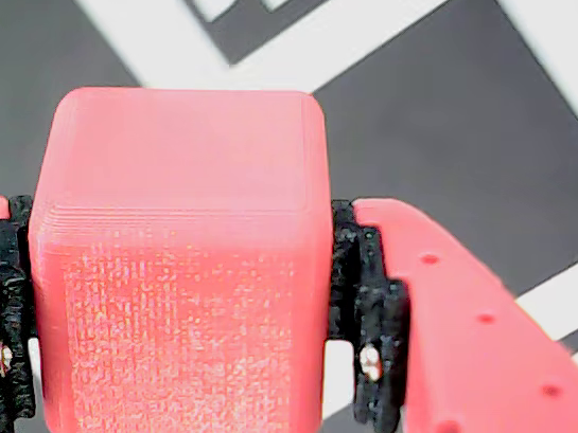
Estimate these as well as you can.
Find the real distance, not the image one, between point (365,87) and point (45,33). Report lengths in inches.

4.2 in

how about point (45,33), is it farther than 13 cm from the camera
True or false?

true

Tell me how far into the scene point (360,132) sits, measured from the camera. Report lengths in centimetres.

22.6 cm

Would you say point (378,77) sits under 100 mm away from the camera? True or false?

false

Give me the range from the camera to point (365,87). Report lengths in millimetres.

220 mm

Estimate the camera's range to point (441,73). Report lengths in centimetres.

21.6 cm

